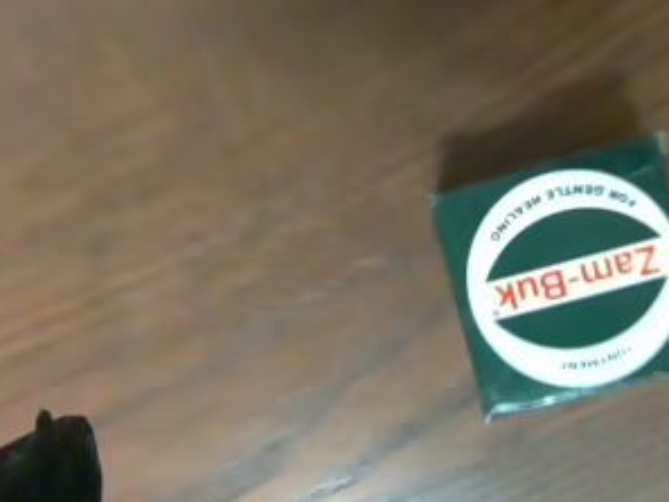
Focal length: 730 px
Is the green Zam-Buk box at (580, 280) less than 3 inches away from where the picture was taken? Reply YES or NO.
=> NO
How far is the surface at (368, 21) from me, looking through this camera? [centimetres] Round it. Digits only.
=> 21
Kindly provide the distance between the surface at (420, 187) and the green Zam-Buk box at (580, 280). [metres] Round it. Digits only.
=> 0.06
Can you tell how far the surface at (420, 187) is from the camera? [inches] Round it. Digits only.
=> 8
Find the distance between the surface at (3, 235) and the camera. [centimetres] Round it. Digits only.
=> 24
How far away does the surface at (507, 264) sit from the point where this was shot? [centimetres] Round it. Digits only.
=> 18
